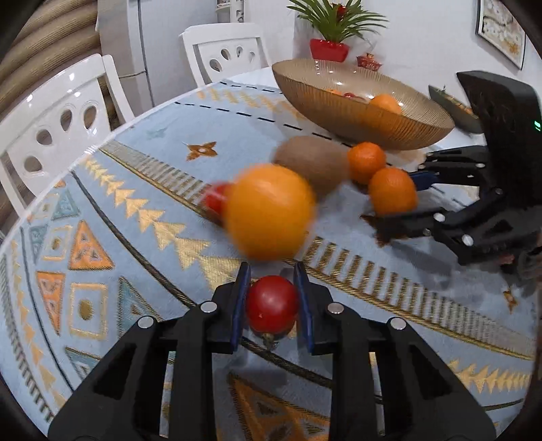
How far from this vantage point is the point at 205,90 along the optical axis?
0.368 m

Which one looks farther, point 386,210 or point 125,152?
point 125,152

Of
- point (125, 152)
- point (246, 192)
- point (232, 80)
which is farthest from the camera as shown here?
point (232, 80)

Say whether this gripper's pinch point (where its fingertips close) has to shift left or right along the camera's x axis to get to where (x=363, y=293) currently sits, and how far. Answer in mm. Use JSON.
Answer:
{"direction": "right", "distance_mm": 61}

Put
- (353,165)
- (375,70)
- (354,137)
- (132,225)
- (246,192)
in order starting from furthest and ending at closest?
(375,70), (354,137), (353,165), (132,225), (246,192)

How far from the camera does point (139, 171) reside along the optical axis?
0.196 meters

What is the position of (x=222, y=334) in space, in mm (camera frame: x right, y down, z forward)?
(-18, 42, 66)

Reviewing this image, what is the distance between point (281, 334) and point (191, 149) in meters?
0.207

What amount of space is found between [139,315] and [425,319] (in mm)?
197

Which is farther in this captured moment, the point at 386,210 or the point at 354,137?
the point at 354,137

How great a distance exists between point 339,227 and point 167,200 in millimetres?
147

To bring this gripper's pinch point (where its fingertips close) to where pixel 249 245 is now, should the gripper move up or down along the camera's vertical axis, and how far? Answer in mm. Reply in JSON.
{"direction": "up", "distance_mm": 20}

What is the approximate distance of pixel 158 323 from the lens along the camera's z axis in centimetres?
6.5

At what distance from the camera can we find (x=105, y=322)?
0.319 feet

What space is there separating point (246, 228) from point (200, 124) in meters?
0.224

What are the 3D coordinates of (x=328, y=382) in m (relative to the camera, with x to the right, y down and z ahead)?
(0.033, 0.092, 0.088)

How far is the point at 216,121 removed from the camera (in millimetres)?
265

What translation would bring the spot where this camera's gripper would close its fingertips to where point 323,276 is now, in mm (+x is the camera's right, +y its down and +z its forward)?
(35, 4, 0)

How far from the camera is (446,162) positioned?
135 millimetres

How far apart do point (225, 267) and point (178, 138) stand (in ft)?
0.626

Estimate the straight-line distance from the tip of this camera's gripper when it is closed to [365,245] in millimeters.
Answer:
76

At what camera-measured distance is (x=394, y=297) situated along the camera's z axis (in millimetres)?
119

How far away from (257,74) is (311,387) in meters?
0.629

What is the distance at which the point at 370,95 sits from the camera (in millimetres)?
316

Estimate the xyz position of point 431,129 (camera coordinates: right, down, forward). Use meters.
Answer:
(0.157, -0.086, 0.146)

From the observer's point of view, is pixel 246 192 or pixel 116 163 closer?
pixel 246 192

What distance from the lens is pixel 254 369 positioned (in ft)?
0.306
